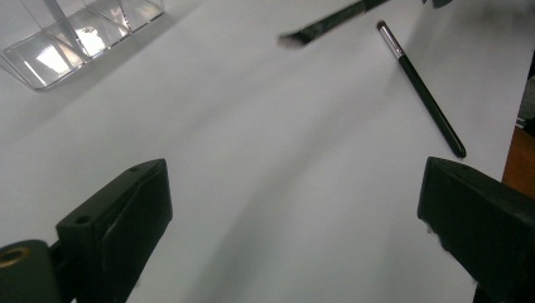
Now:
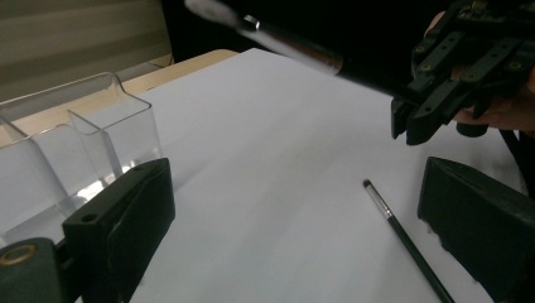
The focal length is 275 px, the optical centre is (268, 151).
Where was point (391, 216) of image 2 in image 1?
[402, 56]
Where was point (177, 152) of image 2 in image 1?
out of view
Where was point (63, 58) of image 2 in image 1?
out of view
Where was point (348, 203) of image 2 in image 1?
[360, 44]
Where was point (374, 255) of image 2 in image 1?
[381, 89]
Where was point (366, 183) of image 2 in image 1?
[380, 25]
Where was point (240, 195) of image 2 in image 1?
[246, 30]
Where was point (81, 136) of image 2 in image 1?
out of view
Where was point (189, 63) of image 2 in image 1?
out of view
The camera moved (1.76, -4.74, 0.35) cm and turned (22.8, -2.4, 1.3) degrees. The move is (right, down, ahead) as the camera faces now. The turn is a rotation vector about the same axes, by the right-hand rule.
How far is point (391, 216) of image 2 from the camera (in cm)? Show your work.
Match in image 1: (402, 56)
Lens distortion: small
Corrected for the turn = (402, 56) rotated by (-22.8, 2.4, -1.3) degrees = (408, 165)
Shift in y = 165 - 216 = -51 px
Pixels from centre = 165 - 151 = 14 px
Depth = (focal length · move down - pixels from centre · move ahead) / shift = (275 · (-4.74) - 14 · 0.35) / (-51) = (-1303.5 - 4.9) / (-51) = -1308.4 / (-51) = 25.7 cm
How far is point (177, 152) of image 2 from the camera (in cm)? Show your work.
Match in image 1: out of view, so can't triangulate
Depth ≈ 31.7 cm
